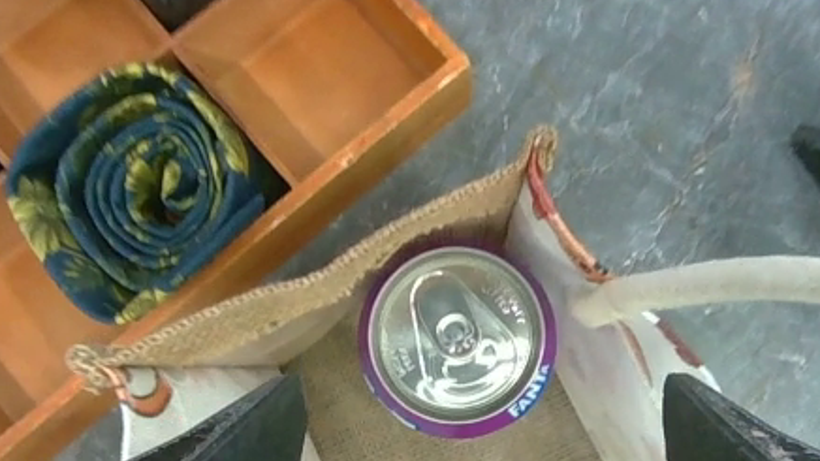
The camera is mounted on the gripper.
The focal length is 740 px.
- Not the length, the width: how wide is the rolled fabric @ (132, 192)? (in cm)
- 8.9 cm
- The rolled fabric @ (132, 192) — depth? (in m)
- 0.304 m
